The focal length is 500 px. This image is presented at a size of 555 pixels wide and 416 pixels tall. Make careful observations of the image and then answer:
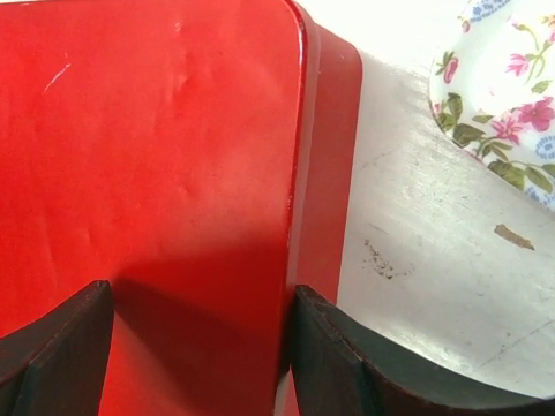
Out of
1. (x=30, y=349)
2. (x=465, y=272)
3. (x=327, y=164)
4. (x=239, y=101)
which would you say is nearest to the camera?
(x=30, y=349)

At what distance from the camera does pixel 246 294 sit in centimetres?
12.9

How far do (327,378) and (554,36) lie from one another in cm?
12.3

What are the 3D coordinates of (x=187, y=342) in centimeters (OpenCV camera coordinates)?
(-2.5, 3.8, 13.6)

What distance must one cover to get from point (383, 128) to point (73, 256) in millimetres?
114

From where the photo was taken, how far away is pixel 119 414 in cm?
14.7

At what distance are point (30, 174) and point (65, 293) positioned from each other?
39 mm

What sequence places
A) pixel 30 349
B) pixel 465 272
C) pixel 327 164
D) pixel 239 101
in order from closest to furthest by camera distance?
pixel 30 349 → pixel 239 101 → pixel 327 164 → pixel 465 272

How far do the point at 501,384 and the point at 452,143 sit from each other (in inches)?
3.26

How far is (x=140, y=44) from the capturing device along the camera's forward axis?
127 mm

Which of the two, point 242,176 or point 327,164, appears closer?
point 242,176

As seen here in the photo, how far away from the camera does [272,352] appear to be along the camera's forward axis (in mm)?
128

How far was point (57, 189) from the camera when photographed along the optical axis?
144 millimetres

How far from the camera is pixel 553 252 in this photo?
167mm

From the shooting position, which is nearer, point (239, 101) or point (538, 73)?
point (239, 101)

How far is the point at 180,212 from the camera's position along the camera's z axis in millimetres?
130

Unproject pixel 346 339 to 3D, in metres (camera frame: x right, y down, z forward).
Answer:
(0.013, 0.025, 0.099)

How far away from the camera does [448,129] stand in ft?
0.52

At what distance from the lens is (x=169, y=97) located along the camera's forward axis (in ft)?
0.42

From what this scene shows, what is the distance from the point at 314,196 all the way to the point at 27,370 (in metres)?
0.09

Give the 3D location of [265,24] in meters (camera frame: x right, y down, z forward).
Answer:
(-0.003, -0.042, 0.118)

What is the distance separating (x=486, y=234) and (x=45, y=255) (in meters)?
0.14

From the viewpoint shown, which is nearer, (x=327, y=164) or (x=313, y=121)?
(x=313, y=121)
